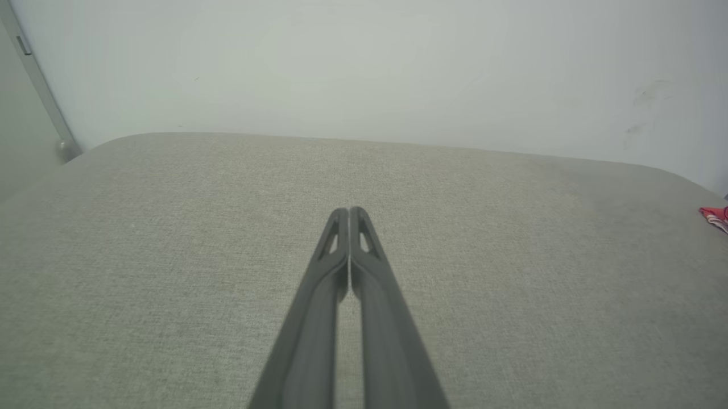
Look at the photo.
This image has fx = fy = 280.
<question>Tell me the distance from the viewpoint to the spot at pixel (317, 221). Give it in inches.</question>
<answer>11.1 in</answer>
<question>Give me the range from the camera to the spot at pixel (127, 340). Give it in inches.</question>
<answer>7.0 in</answer>
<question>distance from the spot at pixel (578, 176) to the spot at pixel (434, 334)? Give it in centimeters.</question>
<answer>38.6 cm</answer>
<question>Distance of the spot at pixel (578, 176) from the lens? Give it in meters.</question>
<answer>0.427 m</answer>
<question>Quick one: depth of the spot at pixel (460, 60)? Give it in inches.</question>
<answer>23.1 in</answer>
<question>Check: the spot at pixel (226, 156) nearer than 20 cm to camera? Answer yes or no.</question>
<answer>no</answer>
